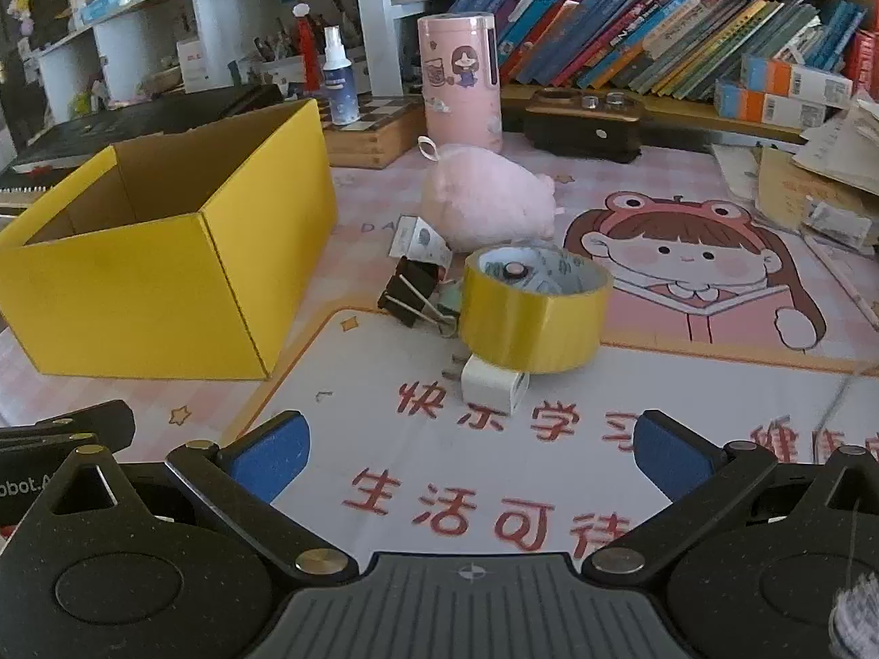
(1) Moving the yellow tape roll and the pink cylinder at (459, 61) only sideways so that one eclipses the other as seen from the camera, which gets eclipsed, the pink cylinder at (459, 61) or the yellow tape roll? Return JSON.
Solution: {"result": "the pink cylinder"}
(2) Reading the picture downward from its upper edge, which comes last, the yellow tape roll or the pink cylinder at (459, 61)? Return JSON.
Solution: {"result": "the yellow tape roll"}
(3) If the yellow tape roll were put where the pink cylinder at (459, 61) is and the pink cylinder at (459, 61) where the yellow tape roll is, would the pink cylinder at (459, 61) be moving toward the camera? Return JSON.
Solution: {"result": "yes"}
